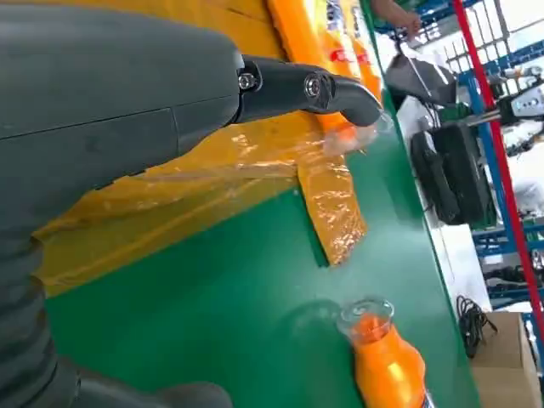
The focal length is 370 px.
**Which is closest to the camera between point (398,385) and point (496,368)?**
point (398,385)

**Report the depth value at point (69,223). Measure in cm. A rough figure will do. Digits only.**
20

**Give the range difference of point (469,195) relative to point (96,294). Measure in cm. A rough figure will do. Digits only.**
63

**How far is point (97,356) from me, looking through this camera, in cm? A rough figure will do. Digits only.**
20

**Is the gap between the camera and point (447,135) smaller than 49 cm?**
No

